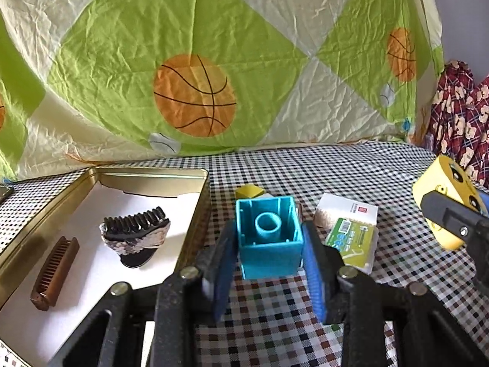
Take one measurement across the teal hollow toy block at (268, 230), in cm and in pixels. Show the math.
Real size ≈ 4.5 cm
Endpoints: (266, 197), (273, 277)
Size in pixels = sqrt((273 - 266)^2 + (277 - 197)^2) = 80 px
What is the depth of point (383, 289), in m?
0.070
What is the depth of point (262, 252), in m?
0.110
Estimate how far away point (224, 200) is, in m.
0.331
